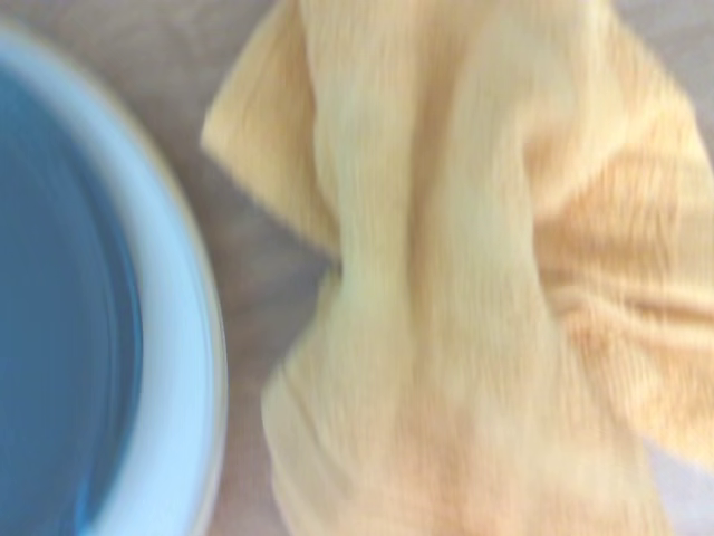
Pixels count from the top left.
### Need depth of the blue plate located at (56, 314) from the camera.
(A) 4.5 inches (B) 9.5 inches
(B) 9.5 inches

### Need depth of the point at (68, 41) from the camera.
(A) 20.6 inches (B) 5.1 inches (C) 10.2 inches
(C) 10.2 inches

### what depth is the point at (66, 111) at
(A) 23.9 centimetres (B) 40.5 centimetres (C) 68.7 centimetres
(A) 23.9 centimetres

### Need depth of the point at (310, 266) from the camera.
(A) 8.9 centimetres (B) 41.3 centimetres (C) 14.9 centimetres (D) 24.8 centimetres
(D) 24.8 centimetres

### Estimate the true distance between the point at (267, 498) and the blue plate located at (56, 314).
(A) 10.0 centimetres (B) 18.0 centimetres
(A) 10.0 centimetres

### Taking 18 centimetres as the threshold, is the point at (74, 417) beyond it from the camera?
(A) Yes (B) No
(A) Yes

